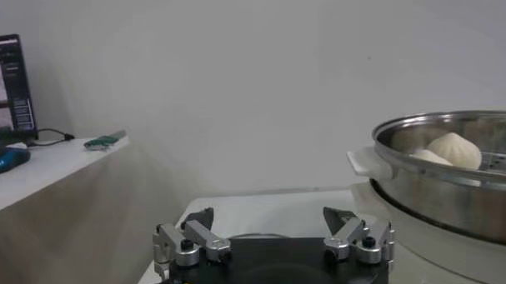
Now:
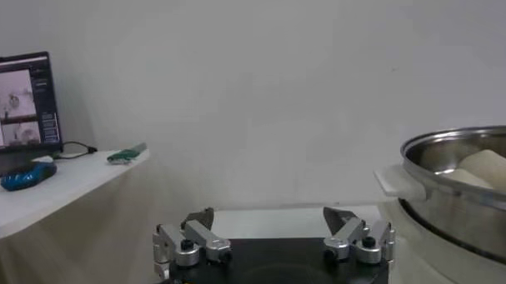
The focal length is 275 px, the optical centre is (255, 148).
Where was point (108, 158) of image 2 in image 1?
[85, 144]
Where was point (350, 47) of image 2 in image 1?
[328, 35]
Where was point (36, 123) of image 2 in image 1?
[7, 109]
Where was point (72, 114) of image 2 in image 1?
[47, 100]
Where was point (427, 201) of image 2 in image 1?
[393, 179]
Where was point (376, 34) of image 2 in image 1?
[353, 22]
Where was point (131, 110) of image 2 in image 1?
[109, 96]
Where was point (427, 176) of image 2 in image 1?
[394, 156]
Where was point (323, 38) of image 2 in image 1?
[302, 26]
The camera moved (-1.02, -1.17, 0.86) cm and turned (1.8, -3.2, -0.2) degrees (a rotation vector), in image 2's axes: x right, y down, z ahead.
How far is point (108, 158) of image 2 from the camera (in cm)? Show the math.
Same point in image 1: (85, 144)
Lens distortion: small
Without the rotation = (85, 144) rotated by (-1.8, 3.2, 0.2) degrees = (106, 152)
Shift in y = 152 − 158 = -6 px, too small to triangulate
Depth by eye ≈ 55.0 cm
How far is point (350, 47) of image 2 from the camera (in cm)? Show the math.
Same point in image 1: (328, 35)
Lens distortion: small
Without the rotation = (328, 35) rotated by (-1.8, 3.2, 0.2) degrees = (344, 43)
Shift in x = 344 − 350 = -6 px, too small to triangulate
Depth by eye ≈ 60.8 cm
